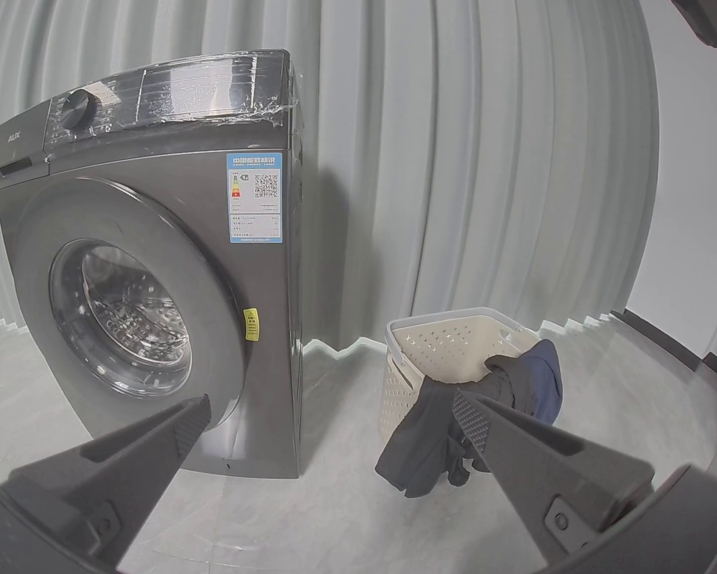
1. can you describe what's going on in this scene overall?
a dark grey front-loading machine stands on a pale floor in front of light pleated curtains. to its right is a cream plastic basket with dark clothes hanging over the edge. two gripper fingers reach in from the bottom corners of the view.
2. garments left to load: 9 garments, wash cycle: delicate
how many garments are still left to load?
there are 9 garments left to load.
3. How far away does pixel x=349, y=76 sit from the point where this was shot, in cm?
66.2 cm
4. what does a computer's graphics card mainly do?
renders images for the display
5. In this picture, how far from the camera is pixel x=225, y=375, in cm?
33.7 cm
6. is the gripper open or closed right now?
it's open, with a wide gap between the two fingers.
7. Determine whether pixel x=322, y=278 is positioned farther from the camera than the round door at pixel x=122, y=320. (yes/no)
yes
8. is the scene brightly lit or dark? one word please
bright
